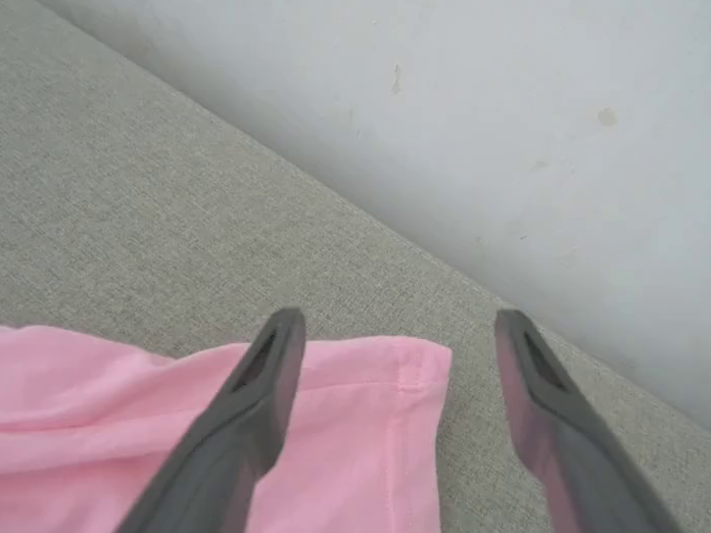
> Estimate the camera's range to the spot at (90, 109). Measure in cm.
29.3 cm.
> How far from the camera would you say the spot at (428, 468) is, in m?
0.193 m.
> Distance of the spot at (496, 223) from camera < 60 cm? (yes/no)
Yes.
